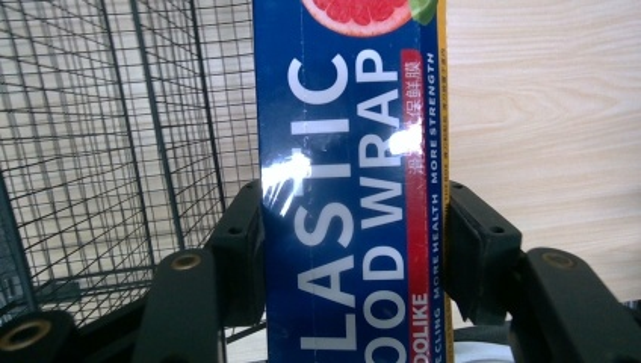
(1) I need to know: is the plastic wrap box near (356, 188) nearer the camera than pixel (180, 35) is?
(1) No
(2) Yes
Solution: (2)
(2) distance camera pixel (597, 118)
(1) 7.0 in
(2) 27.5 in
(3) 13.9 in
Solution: (3)
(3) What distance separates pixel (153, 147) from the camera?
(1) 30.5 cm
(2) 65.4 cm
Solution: (1)
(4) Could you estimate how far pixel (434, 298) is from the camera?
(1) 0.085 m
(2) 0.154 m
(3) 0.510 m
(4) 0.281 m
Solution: (1)
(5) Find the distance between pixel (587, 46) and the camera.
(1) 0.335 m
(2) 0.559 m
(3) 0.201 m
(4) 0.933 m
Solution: (1)
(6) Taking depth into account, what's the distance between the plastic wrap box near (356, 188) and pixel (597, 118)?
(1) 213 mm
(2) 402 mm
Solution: (2)
